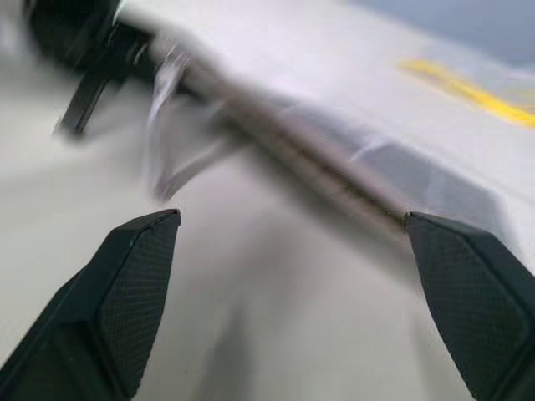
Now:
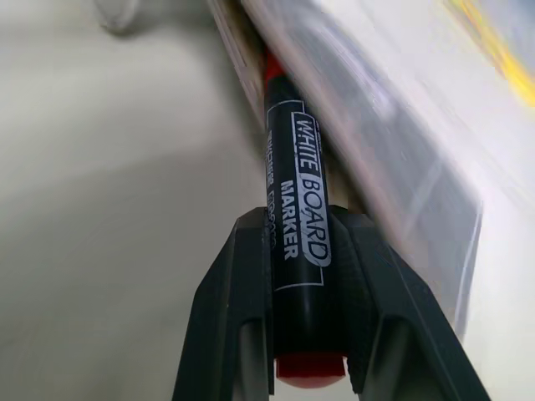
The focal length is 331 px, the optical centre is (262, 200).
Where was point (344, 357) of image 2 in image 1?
on the gripper
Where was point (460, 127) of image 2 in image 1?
[471, 156]
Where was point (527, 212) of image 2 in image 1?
out of view
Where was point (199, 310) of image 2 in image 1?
on the gripper
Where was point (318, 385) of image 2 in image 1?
out of view
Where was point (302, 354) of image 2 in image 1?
out of view
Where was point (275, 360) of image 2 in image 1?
on the gripper
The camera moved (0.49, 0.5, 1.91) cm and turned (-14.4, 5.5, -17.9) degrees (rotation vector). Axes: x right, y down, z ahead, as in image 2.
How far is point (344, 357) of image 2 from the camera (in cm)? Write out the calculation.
In image 1: it moves with the camera, so can't triangulate
Depth ≈ 7.0 cm
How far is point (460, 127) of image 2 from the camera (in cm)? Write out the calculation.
In image 1: (471, 156)
Lens distortion: small
With the camera's turn undone = (471, 156) rotated by (14.4, -5.5, 17.9) degrees = (453, 136)
Shift in y = 136 - 127 = 9 px, too small to triangulate
Depth ≈ 28.7 cm
